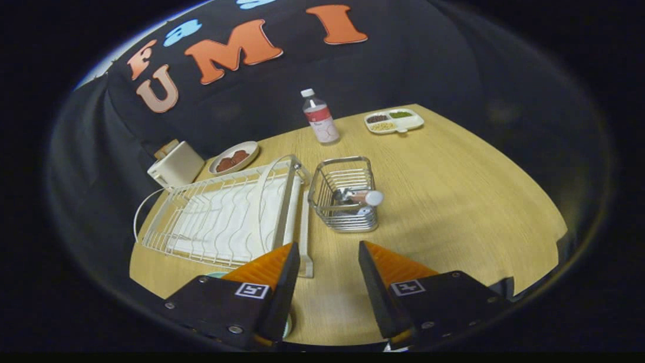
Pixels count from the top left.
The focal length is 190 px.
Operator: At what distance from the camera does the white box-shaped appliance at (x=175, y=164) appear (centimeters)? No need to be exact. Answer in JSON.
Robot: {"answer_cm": 52}
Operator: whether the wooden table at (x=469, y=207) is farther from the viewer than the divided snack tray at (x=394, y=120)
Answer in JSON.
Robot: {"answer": false}
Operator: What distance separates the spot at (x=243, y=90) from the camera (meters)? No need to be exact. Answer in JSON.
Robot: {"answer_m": 0.57}
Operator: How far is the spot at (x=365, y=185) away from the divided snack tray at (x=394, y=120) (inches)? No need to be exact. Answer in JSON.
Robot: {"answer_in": 11}
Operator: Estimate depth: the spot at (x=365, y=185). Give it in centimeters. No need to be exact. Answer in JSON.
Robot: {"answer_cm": 33}
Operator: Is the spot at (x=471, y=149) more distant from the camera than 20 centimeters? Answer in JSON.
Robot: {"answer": true}
